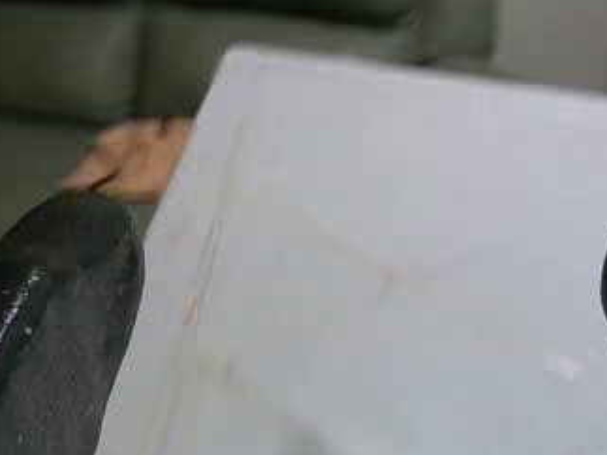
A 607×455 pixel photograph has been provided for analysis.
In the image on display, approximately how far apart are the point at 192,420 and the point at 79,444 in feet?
0.662

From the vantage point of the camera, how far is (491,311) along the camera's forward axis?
0.364 metres

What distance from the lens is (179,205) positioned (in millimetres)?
426

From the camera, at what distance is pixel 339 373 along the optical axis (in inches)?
12.25

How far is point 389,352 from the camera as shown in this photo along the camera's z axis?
1.074ft

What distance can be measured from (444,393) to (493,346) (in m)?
0.043

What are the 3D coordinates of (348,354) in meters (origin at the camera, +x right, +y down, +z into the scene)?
(0.019, 0.052, 0.323)

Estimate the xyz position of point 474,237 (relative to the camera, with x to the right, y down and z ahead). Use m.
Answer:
(0.097, 0.005, 0.430)

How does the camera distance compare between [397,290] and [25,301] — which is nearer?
[25,301]

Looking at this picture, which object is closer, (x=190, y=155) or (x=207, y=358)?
(x=207, y=358)

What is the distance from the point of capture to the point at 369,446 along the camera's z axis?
277mm

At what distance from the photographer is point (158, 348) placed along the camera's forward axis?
1.025 ft

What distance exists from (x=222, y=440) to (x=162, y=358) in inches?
1.98

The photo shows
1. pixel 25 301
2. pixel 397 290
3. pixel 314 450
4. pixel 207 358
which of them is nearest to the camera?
pixel 25 301

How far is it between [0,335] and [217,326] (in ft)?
0.874

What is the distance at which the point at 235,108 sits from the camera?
0.602m

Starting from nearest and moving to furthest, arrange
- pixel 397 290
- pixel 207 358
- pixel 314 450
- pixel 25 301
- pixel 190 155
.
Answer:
pixel 25 301, pixel 314 450, pixel 207 358, pixel 397 290, pixel 190 155

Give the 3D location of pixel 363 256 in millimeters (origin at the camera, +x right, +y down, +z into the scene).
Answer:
(31, 15, 397)

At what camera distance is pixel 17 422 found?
0.067m

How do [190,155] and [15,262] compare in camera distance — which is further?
[190,155]

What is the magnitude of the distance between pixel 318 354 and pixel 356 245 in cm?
9.8

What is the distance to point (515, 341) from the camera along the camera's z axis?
0.343 metres
